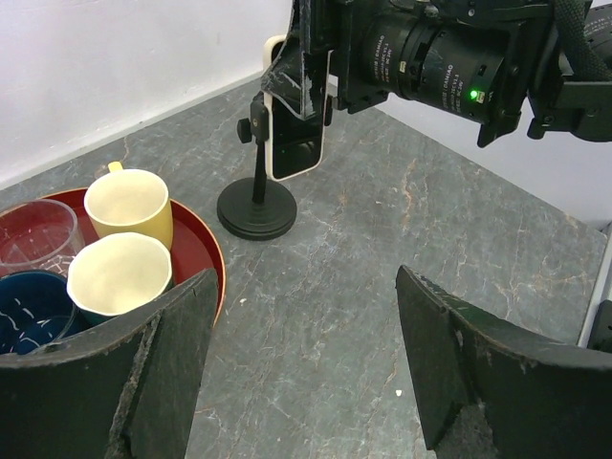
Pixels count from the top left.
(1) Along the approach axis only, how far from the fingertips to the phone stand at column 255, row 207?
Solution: about 0.272 meters
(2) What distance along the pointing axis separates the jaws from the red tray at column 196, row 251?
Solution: about 0.202 meters
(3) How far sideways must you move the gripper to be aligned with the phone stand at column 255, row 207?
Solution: left: 0.074 meters
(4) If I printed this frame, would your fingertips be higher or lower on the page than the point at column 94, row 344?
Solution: higher
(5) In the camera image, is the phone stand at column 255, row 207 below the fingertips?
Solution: no
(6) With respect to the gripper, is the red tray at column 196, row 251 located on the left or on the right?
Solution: left
